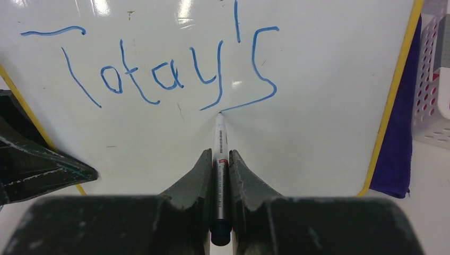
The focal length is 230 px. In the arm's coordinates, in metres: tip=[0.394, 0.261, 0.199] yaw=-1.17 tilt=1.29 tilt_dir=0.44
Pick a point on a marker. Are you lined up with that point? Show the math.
Marker: at (219, 135)
Spot straight below the gripper: (221, 154)
Offset right in the picture ≈ -0.003 m
Offset up in the picture ≈ 0.019 m
Picture right, in the arm's axes = (cos(yaw), sin(yaw)) = (cos(-1.17), sin(-1.17)) = (0.390, -0.921)
Picture up, in the arm's axes = (-sin(yaw), cos(yaw)) = (0.921, 0.390)
Move = offset right × picture right + offset up × picture up = -0.003 × (0.390, -0.921) + 0.019 × (0.921, 0.390) = (0.016, 0.010) m
New position = tip + move = (0.394, 0.261) + (0.016, 0.010) = (0.410, 0.271) m
Length of the move = √(0.016² + 0.010²) = 0.019 m
Lined up (within 0.02 m)? 0.019 < 0.02, so yes
